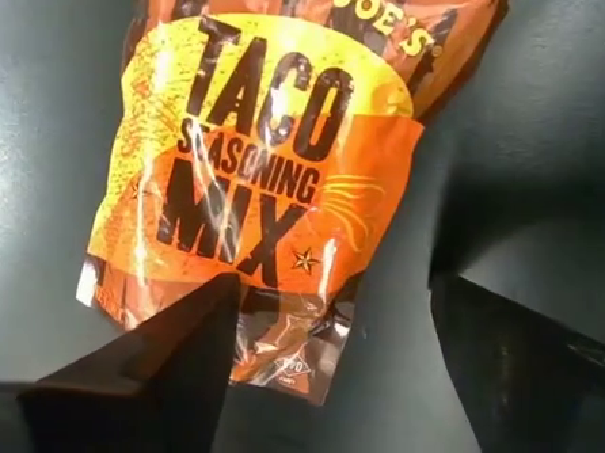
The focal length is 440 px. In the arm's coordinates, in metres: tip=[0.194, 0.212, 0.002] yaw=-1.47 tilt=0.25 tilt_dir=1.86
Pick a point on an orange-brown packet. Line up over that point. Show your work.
Orange-brown packet: pixel (295, 60)
Where the gripper would land: (337, 289)
Error right in the picture ~ -0.009 m
Error up in the picture ~ 0.054 m
Picture right, in the arm's axes = (cos(yaw), sin(yaw)) = (cos(-1.47), sin(-1.47)) = (0.101, -0.995)
Picture up, in the arm's axes = (-sin(yaw), cos(yaw)) = (0.995, 0.101)
Move = error right * picture right + error up * picture up = -0.009 * (0.101, -0.995) + 0.054 * (0.995, 0.101) = (0.053, 0.014) m
New position = tip + move = (0.194, 0.212) + (0.053, 0.014) = (0.247, 0.226) m
Distance to move = sqrt(0.053**2 + 0.014**2) = 0.055 m
Lined up already (within 0.02 m)? 0.055 >= 0.02, so no
